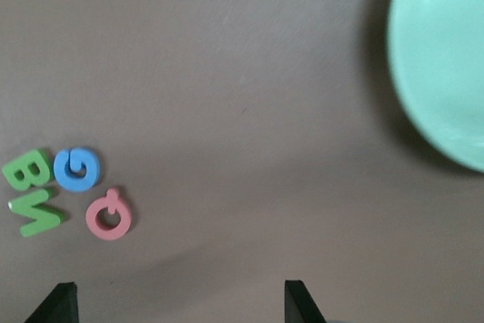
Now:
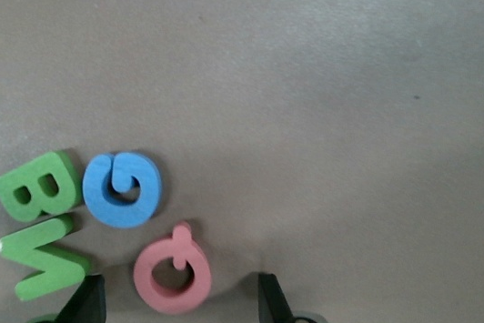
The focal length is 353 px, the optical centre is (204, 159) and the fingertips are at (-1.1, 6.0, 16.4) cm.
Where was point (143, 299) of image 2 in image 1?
[92, 232]
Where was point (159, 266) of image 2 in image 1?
[100, 213]
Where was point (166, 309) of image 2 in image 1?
[106, 237]
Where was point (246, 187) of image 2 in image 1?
[149, 166]
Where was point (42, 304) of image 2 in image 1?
[35, 239]
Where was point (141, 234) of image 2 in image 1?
[90, 195]
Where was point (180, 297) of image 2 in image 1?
[114, 230]
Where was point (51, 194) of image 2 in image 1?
[36, 174]
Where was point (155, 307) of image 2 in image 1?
[99, 236]
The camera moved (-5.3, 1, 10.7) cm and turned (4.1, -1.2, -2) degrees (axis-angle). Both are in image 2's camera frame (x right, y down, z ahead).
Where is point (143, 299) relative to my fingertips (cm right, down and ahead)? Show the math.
Same point in image 1: (92, 232)
Lens distortion: small
With the camera's turn undone = (92, 232) rotated by (-4.1, 1.2, 2) degrees = (95, 254)
Shift in x = 95 - 143 = -48 px
Pixels from centre = 95 - 204 = -109 px
Depth = (focal length * move right - pixels from centre * move ahead) / shift = (353 * (-5.3) - (-109) * 10.7) / (-48) = (-1870.9 - (-1166.3)) / (-48) = -704.6 / (-48) = 14.7 cm
Right of the camera = (x - centre x) * depth / focal length = (143 - 204) * 14.7 / 353 = -2.5 cm
Down from the camera = (y - centre y) * depth / focal length = (299 - 159) * 14.7 / 353 = 5.8 cm
From the fingertips = (right, down, depth) - fingertips = (-2.5, 5.8, 14.7) - (-1.1, 6.0, 16.4) = (-1.4, -0.2, -1.7) cm
Between the fingers? yes
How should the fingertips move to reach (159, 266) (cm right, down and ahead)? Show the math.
Same point in image 1: (100, 213)
Lens distortion: small
With the camera's turn undone = (100, 213) rotated by (-4.1, 1.2, 2) degrees = (104, 235)
Shift in x = 104 - 159 = -55 px
Pixels from centre = 104 - 204 = -100 px
Depth = (focal length * move right - pixels from centre * move ahead) / shift = (353 * (-5.3) - (-100) * 10.7) / (-55) = (-1870.9 - (-1070)) / (-55) = -800.9 / (-55) = 14.6 cm
Right of the camera = (x - centre x) * depth / focal length = (159 - 204) * 14.6 / 353 = -1.9 cm
Down from the camera = (y - centre y) * depth / focal length = (266 - 159) * 14.6 / 353 = 4.4 cm
From the fingertips = (right, down, depth) - fingertips = (-1.9, 4.4, 14.6) - (-1.1, 6.0, 16.4) = (-0.8, -1.6, -1.8) cm
Between the fingers? maybe
